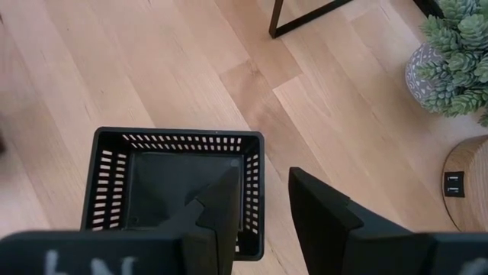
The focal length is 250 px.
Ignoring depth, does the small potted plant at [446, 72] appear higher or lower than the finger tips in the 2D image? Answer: higher
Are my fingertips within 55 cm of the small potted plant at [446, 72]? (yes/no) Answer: yes
